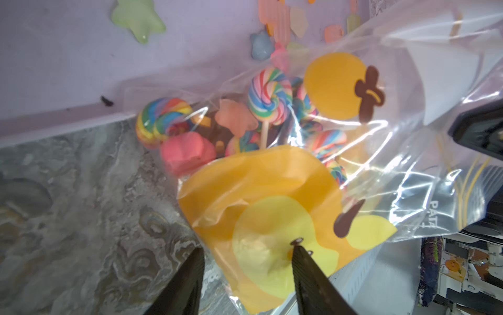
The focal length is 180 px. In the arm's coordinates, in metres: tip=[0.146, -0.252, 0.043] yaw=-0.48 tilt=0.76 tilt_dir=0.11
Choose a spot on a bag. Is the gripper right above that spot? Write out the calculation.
Bag: at (269, 95)
Going straight down, the gripper lands at: (249, 254)
Offset right in the picture ≈ -0.001 m
Offset up in the picture ≈ 0.076 m
Picture right, in the arm's axes = (cos(yaw), sin(yaw)) = (cos(-0.48), sin(-0.48)) = (0.887, -0.462)
Picture up, in the arm's axes = (-sin(yaw), cos(yaw)) = (0.462, 0.887)
Move = offset right × picture right + offset up × picture up = -0.001 × (0.887, -0.462) + 0.076 × (0.462, 0.887) = (0.034, 0.068) m
Goal = tip + move = (0.146, -0.252) + (0.034, 0.068) = (0.180, -0.184) m
Distance to move = √(0.034² + 0.068²) = 0.076 m
Lined up (within 0.02 m)? 0.076 ≥ 0.02, so no
